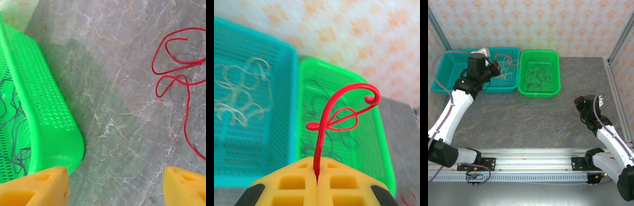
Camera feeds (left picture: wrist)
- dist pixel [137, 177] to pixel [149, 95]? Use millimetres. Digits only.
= 95
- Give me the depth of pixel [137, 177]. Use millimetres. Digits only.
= 245
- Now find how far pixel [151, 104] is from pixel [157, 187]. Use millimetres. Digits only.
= 89
